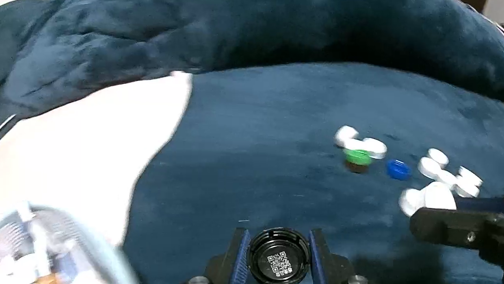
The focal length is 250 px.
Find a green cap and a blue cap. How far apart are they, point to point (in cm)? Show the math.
Green cap: at (360, 157), depth ≈ 28.1 cm
Blue cap: at (396, 168), depth ≈ 28.6 cm
Offset across the image ≈ 5.2 cm
Depth offset = 28.6 - 28.1 = 0.5 cm
Total distance = √(offset across the image² + depth offset²) = √(5.2² + 0.5²) = 5.2 cm
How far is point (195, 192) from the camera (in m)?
0.255
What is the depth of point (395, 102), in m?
0.414
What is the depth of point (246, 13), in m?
0.379
